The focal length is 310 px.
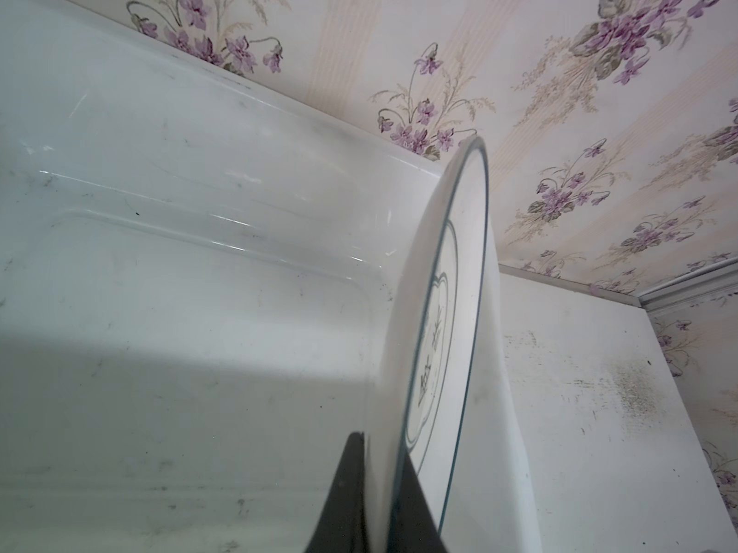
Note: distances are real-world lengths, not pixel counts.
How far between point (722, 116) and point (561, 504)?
448mm

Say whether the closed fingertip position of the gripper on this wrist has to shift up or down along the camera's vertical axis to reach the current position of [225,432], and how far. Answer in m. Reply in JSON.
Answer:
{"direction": "down", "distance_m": 0.070}

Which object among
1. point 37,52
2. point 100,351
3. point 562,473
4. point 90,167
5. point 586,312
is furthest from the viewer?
point 586,312

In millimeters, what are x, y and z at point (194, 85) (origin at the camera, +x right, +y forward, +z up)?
(-125, 224, 128)

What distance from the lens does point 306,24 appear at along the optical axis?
254 mm

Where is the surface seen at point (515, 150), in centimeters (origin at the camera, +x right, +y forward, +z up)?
(17.3, 35.9, 13.8)

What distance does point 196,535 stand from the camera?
23.1 centimetres

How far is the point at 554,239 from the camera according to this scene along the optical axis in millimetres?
498

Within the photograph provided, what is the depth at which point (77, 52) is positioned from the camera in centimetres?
20.6

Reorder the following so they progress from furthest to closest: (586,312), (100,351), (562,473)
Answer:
(586,312) → (562,473) → (100,351)

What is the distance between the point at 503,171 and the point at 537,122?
0.208 ft

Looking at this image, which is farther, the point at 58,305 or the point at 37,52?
the point at 58,305

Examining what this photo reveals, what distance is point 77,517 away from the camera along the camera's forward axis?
8.40 inches

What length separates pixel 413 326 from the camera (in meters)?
0.073

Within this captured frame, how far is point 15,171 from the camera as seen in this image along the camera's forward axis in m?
0.269

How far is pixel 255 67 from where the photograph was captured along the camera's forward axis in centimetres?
27.7

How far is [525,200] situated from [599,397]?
12.02 inches

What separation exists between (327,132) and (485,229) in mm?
149

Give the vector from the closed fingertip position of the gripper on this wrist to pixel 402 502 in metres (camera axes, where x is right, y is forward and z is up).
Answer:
(0.006, -0.029, 0.005)

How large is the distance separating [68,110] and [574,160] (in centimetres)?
49.9

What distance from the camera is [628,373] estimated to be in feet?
1.704

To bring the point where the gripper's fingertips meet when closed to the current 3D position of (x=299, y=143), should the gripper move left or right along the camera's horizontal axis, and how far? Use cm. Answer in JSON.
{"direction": "left", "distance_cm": 5.9}

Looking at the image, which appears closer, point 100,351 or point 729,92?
point 100,351

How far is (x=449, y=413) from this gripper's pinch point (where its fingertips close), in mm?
116

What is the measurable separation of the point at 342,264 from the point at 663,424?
0.588 metres

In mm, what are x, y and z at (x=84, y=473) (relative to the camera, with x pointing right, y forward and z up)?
(-198, 223, -128)

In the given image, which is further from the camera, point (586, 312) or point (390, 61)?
point (586, 312)
